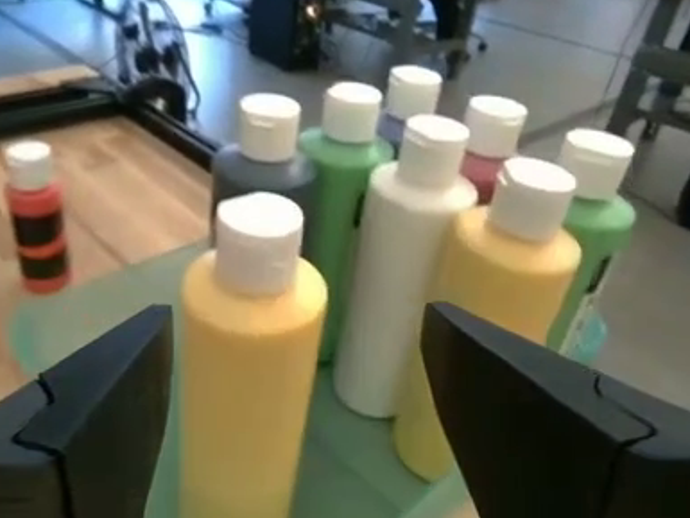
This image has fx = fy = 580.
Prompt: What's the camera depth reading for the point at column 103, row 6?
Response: approx. 388.5cm

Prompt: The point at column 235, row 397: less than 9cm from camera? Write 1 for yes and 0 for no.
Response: 0

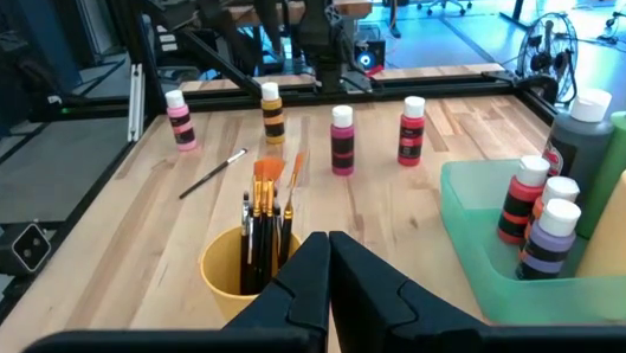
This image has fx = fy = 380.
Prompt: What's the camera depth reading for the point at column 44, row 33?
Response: approx. 304.2cm

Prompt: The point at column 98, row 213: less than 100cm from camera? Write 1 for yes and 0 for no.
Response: 1

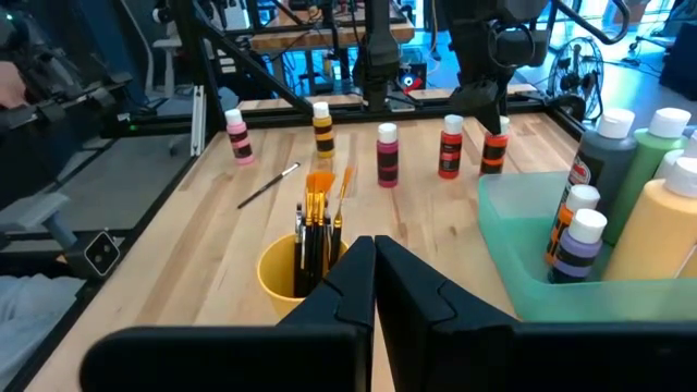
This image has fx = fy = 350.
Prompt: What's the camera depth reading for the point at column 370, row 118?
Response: approx. 77.4cm

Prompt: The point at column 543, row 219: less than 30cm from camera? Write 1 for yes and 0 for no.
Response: 0

